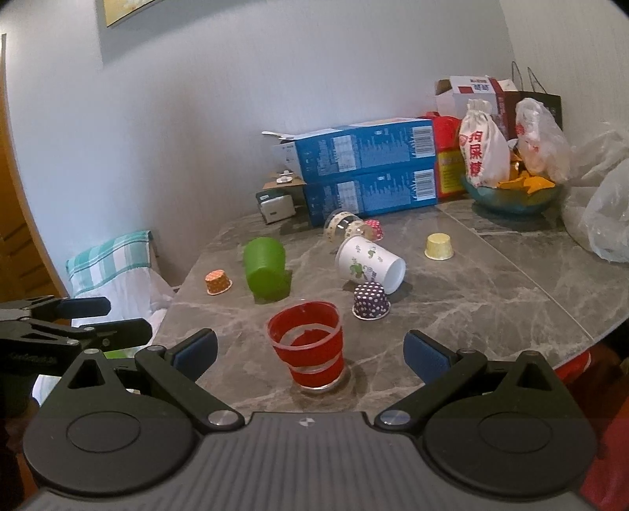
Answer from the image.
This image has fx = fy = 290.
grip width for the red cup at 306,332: 6.0 centimeters
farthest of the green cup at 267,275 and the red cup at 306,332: The green cup
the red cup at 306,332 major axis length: 8.5 centimeters
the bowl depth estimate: 46.8 centimeters
